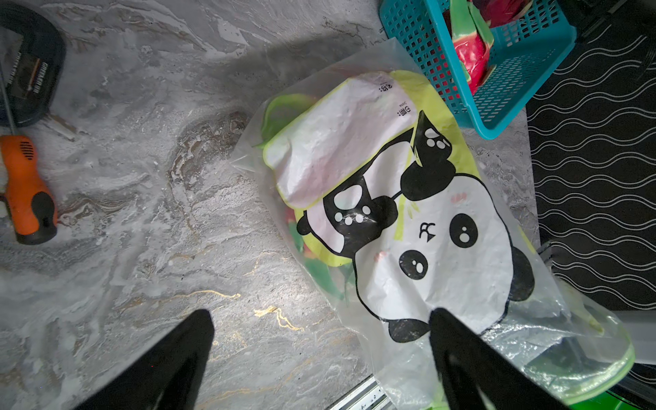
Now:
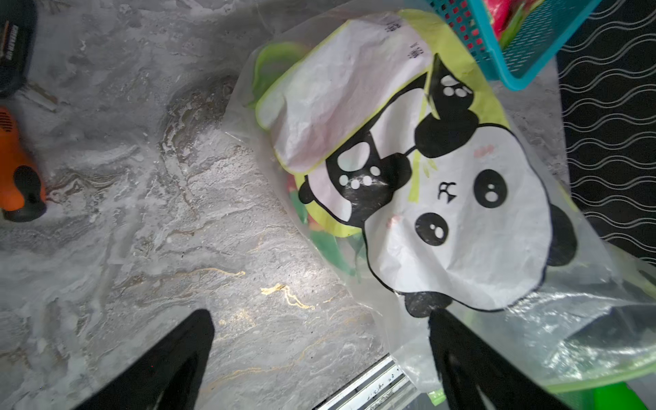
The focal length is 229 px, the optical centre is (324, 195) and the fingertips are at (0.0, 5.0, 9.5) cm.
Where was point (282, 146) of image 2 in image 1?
[284, 183]
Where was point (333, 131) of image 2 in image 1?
[331, 173]
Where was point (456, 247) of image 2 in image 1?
[434, 281]
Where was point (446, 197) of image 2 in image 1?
[426, 236]
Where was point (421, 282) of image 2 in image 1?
[403, 310]
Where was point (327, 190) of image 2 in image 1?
[323, 224]
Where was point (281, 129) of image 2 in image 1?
[284, 168]
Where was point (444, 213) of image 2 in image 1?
[424, 250]
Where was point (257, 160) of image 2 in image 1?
[258, 189]
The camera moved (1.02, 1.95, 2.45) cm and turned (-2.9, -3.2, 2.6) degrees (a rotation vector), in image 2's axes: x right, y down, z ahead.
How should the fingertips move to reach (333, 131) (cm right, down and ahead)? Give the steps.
Same point in image 1: (331, 173)
Lens distortion: small, but non-square pixels can throw off triangulation
Depth by eye ≈ 19.5 cm
Right of the camera ≈ 0.8 cm
Down from the camera ≈ -5.1 cm
From the fingertips = (right, down, depth) − fingertips = (0.8, -5.1, 19.5) − (0.0, 5.0, 9.5) = (0.8, -10.1, 10.0) cm
Would the fingertips close on that exact spot? no
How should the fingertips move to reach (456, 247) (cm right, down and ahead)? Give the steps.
Same point in image 1: (434, 281)
Lens distortion: small, but non-square pixels can throw off triangulation
Depth by eye ≈ 18.3 cm
Right of the camera ≈ 10.6 cm
Down from the camera ≈ 3.9 cm
From the fingertips = (right, down, depth) − fingertips = (10.6, 3.9, 18.3) − (0.0, 5.0, 9.5) = (10.6, -1.1, 8.8) cm
Would the fingertips close on that exact spot? no
